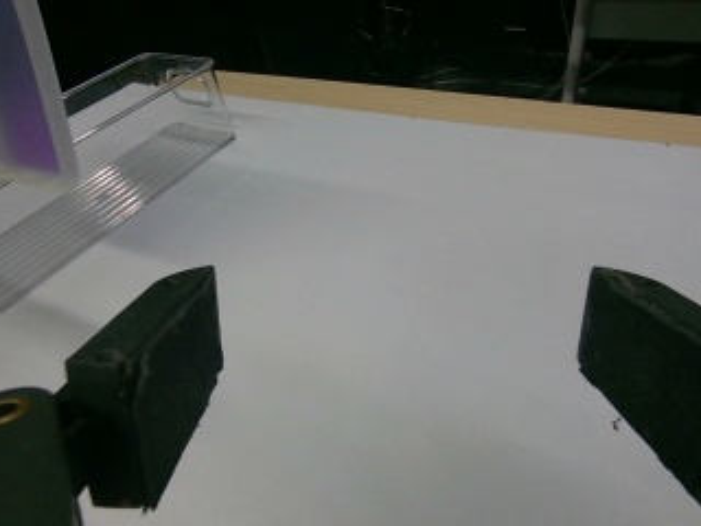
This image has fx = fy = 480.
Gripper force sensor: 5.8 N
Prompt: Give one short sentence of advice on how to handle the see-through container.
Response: Grip it gently by its rim or end handle so that it doesn't crack or get scratched.

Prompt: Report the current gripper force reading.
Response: The gripper force sensor reads 5.8 N.

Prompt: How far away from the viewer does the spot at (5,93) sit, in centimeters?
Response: 26.1 cm

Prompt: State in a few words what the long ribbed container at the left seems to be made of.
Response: Clear plastic

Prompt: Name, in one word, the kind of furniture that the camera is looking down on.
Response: Table

